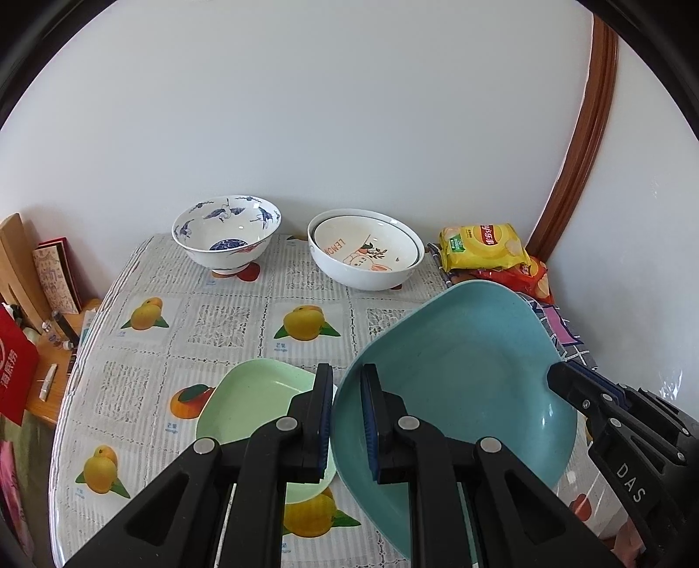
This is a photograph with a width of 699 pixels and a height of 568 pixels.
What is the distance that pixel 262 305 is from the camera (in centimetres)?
37.9

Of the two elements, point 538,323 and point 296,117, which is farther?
point 296,117

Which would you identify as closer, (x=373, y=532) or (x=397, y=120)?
(x=373, y=532)

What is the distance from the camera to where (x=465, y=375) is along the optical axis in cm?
14.2

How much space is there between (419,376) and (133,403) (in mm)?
323

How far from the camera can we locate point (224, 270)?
0.38 m

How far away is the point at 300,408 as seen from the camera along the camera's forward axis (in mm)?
91

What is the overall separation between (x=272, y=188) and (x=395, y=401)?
18.73 inches

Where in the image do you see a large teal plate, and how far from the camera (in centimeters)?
(459, 372), 14.2 centimeters

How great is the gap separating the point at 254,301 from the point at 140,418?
234mm

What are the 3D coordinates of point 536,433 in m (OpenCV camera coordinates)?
(0.125, 0.084, 0.128)

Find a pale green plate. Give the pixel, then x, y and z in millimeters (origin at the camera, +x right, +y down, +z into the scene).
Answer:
(254, 402), at (-100, 107, 268)

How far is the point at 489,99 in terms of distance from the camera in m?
0.36

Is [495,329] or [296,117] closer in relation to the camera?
[495,329]

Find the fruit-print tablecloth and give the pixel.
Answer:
(227,319)

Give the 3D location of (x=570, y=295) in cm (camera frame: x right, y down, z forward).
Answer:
(59.6, -2.3, 52.7)

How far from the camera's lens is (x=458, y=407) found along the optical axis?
0.445 ft

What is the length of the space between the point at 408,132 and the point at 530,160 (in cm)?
32.3

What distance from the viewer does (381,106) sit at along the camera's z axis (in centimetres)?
38.0

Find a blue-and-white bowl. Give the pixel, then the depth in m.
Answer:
(227, 236), 0.450 m

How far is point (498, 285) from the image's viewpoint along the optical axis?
139 millimetres
